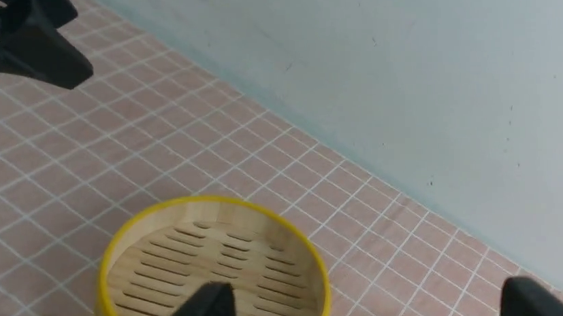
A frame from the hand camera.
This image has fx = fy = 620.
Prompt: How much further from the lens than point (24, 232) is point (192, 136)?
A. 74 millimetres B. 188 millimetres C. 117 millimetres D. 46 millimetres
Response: B

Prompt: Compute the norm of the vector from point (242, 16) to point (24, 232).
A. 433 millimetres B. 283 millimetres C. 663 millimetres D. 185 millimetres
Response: A

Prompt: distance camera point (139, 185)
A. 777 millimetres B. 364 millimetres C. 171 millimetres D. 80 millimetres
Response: A

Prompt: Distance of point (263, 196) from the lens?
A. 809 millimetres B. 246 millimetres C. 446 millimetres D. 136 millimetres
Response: A

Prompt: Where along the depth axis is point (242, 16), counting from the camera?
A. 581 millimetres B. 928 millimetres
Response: B

